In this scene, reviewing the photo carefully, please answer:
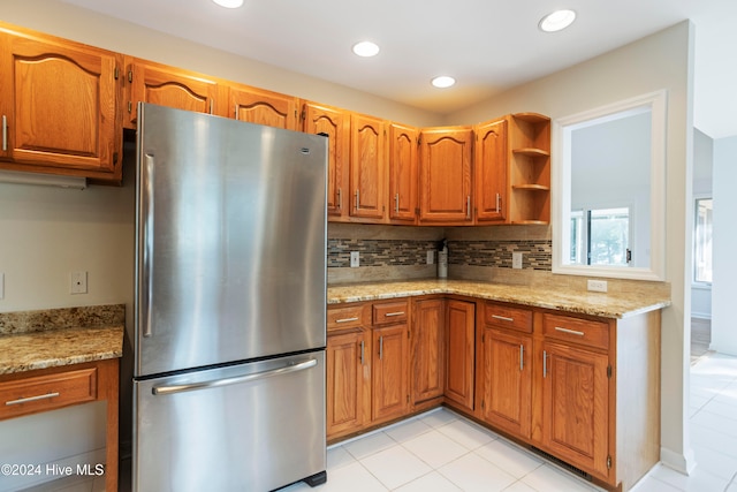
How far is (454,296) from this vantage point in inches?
101

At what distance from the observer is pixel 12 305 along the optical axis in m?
1.78

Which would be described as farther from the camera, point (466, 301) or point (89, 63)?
point (466, 301)

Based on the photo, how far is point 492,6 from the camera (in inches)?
73.5

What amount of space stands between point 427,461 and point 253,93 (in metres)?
2.41

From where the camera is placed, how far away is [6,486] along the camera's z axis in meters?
1.77

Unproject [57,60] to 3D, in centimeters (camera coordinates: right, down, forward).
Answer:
(-141, -84, 161)

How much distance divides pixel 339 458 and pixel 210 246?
148 cm

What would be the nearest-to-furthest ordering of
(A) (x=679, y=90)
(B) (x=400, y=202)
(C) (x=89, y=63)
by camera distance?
1. (C) (x=89, y=63)
2. (A) (x=679, y=90)
3. (B) (x=400, y=202)

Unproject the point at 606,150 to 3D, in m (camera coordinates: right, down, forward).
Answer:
(3.61, -1.45, 5.39)

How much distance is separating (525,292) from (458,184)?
969 millimetres

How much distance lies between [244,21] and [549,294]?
2.48 m

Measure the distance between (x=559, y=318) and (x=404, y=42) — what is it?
187 centimetres

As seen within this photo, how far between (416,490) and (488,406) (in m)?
0.77

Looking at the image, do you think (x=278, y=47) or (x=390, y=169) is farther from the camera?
(x=390, y=169)

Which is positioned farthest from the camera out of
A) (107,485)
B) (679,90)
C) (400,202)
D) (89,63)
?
(400,202)

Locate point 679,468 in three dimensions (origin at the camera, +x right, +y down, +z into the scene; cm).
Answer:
(172, 123, 197)

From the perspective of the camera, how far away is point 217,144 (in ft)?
5.11

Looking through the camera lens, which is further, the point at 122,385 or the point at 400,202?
the point at 400,202

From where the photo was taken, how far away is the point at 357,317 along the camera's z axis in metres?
2.21

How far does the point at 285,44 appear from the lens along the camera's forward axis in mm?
2258

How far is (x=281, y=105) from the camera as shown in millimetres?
2250

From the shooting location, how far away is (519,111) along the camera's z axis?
2.85 meters
